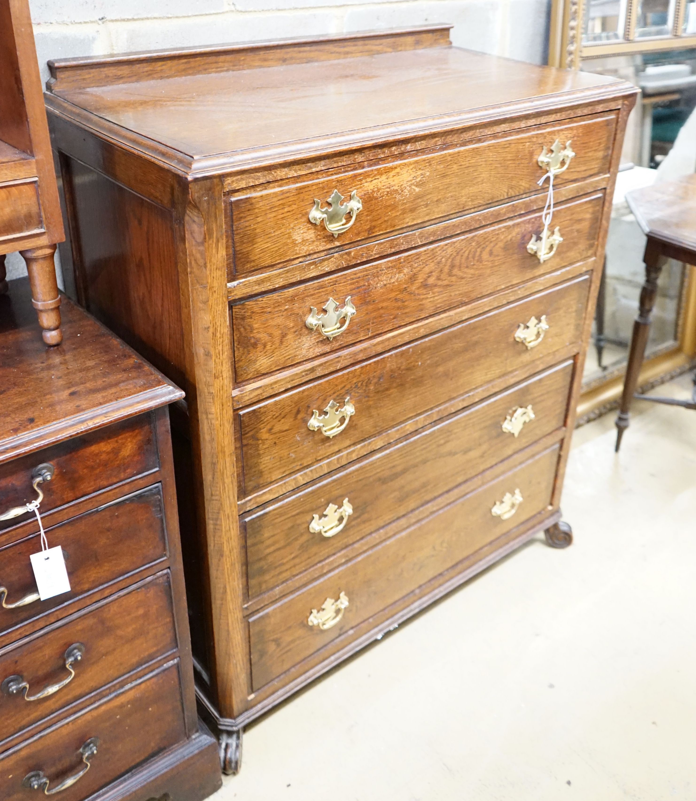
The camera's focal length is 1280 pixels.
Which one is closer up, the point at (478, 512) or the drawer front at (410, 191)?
drawer front at (410, 191)
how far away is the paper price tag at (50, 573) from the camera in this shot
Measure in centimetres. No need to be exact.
185
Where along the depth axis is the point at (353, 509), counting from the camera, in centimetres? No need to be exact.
227
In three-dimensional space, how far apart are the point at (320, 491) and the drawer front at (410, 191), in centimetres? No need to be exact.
53
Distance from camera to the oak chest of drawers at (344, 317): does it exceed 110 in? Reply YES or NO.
NO
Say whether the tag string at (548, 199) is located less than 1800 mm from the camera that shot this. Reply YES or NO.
NO
